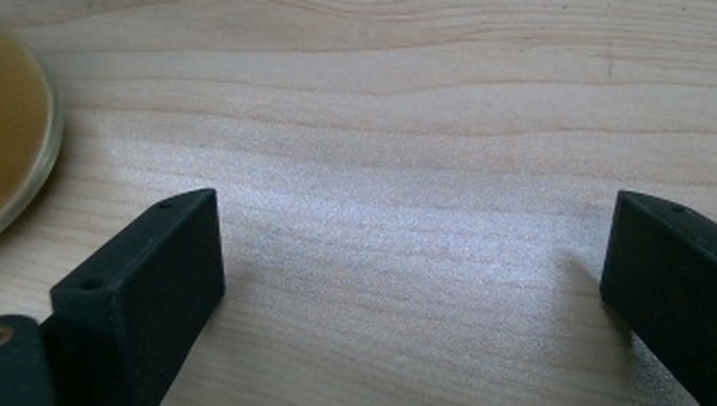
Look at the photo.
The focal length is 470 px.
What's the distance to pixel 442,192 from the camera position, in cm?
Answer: roughly 5.8cm
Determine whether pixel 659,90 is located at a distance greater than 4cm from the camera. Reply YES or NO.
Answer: YES
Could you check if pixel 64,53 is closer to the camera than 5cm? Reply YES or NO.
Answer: NO
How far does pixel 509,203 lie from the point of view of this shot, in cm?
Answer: roughly 5.7cm
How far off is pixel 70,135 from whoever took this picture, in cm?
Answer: roughly 6.6cm
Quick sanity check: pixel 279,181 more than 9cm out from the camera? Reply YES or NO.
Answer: NO
